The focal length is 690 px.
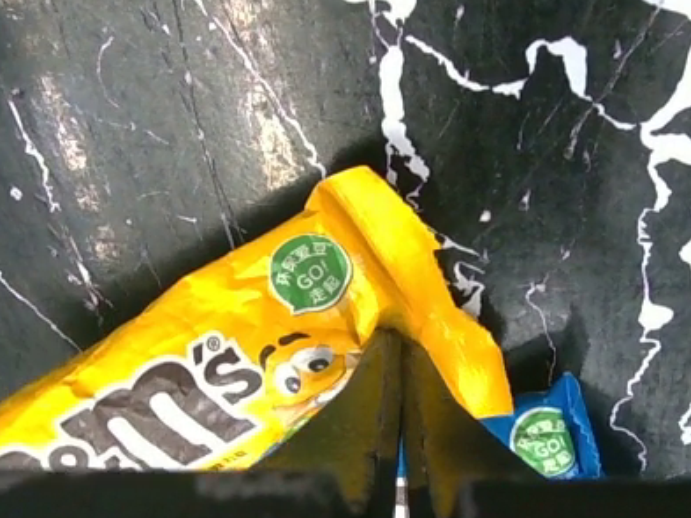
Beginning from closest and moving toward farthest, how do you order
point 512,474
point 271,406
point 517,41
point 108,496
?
point 108,496 → point 512,474 → point 517,41 → point 271,406

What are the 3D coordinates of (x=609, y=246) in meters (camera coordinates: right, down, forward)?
(0.053, -0.002, 0.134)

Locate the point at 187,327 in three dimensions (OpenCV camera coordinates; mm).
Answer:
(-31, 14, 139)

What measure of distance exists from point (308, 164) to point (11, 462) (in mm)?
89

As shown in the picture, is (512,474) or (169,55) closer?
(512,474)

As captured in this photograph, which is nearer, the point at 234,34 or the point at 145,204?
the point at 234,34

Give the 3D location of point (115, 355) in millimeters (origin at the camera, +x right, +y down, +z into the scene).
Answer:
(-46, 20, 143)

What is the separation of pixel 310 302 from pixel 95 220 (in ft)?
0.175

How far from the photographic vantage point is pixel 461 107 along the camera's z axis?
0.408ft

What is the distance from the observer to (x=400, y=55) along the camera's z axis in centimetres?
12.1

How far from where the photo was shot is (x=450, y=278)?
0.145 metres

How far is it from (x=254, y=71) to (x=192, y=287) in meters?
0.044

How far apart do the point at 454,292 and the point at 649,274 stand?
4.0 cm

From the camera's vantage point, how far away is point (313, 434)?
92mm

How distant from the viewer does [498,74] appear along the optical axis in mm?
120

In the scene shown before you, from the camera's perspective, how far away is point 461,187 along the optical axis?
0.133m

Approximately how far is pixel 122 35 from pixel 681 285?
11.9cm

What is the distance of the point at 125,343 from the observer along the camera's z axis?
14.3 cm

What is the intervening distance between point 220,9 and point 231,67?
0.40 inches

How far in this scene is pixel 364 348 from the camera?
0.442 ft

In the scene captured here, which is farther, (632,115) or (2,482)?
(632,115)

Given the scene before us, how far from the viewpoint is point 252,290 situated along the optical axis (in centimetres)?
13.6

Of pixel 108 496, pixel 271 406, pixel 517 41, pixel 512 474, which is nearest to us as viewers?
pixel 108 496
